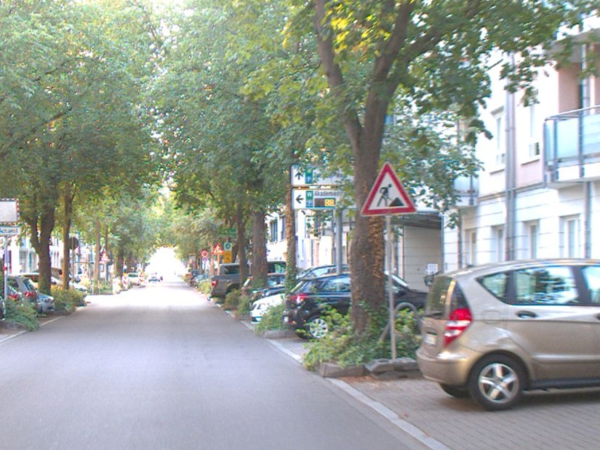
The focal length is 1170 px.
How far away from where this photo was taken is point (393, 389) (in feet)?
52.7

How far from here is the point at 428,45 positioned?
17.6 metres

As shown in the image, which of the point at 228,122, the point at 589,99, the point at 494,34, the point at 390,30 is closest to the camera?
the point at 390,30

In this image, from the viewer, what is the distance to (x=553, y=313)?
1335 cm

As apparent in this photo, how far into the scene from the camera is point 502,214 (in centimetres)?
3287

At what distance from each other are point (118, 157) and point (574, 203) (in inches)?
838

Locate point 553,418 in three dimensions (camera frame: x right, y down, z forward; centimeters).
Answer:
(256, 187, 1207)

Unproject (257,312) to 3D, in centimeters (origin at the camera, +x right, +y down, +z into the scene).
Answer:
(-121, 238, 3335)

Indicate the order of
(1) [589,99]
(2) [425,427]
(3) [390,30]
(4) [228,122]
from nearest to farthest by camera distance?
(2) [425,427]
(3) [390,30]
(1) [589,99]
(4) [228,122]

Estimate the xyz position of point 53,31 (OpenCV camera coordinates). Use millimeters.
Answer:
(-6474, -4857, 30683)

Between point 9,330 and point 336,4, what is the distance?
65.2ft

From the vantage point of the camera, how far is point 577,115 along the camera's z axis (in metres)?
25.8

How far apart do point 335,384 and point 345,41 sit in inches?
184

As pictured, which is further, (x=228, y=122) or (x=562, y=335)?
(x=228, y=122)

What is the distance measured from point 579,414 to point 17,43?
20.3 meters

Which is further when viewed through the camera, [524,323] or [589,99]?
[589,99]

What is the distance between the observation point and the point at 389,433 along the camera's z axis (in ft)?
38.8

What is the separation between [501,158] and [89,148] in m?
16.1

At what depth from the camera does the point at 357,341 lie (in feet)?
60.0

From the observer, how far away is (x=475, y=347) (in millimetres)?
13202

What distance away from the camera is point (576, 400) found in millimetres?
13718

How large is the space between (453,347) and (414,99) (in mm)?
5848

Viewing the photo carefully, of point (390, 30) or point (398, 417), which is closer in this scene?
point (398, 417)
